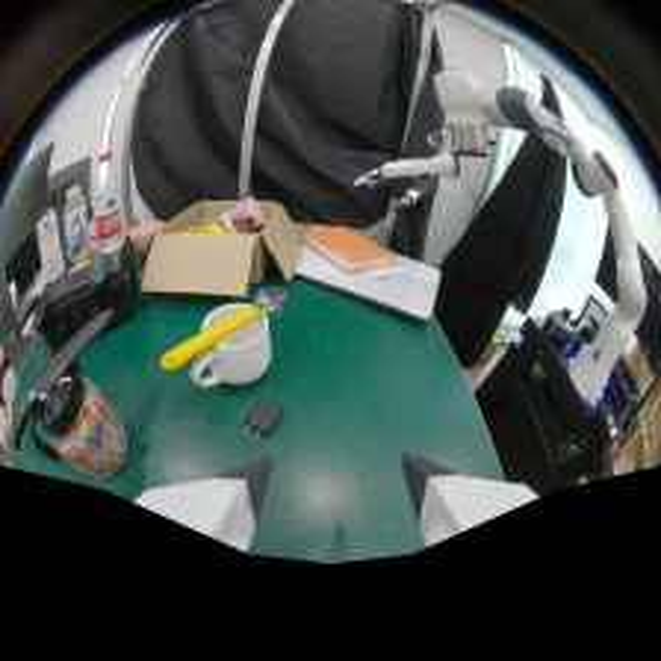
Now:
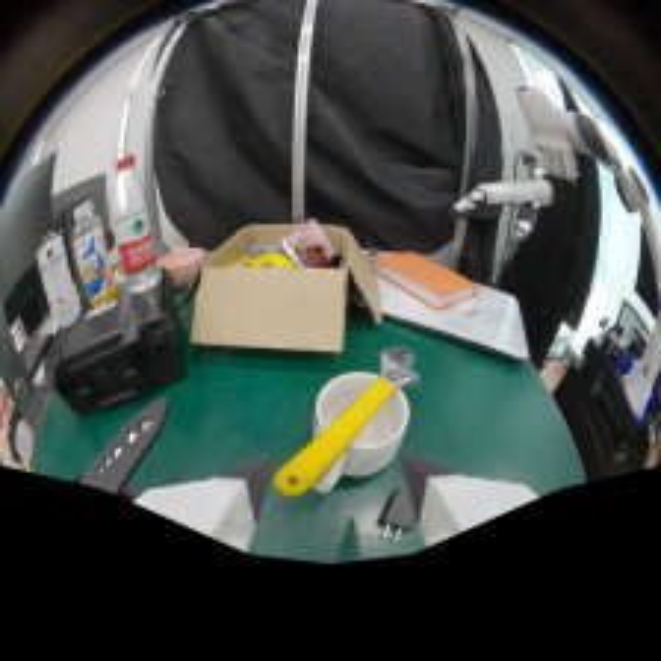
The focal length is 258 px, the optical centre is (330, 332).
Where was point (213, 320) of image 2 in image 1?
[158, 273]
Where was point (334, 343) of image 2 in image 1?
[240, 289]
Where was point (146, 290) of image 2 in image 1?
[113, 251]
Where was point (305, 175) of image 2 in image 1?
[252, 159]
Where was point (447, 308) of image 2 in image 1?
[358, 272]
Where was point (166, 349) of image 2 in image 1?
[122, 293]
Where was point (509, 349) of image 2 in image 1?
[409, 308]
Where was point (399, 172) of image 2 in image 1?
[340, 156]
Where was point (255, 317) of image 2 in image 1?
[186, 270]
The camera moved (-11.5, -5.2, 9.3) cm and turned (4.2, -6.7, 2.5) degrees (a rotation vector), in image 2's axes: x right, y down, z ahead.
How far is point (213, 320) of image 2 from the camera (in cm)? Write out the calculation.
Match in image 1: (158, 273)
Lens distortion: too large to triangulate
Estimated depth ≈ 36.6 cm
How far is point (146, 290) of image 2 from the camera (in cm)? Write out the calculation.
Match in image 1: (113, 251)
Lens distortion: too large to triangulate
Estimated depth ≈ 32.8 cm
